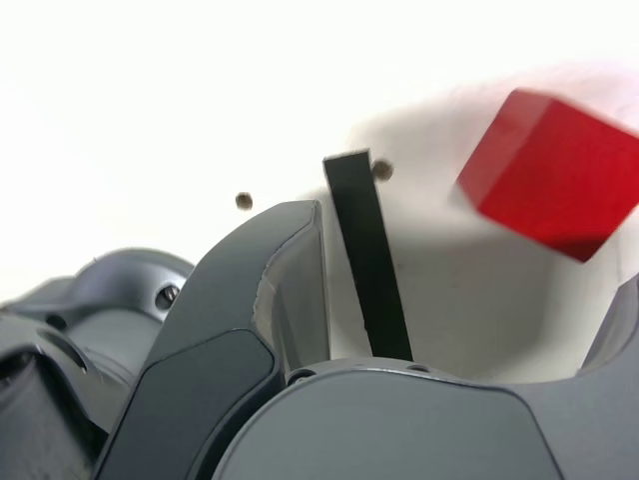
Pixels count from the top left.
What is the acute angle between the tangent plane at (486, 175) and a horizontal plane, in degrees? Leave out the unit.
89

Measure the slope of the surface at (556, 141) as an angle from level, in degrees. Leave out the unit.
8

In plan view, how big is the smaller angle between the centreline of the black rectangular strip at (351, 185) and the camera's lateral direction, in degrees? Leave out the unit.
75

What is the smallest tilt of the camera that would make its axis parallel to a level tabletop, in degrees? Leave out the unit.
64

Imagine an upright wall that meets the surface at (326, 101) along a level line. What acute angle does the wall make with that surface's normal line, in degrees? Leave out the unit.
0

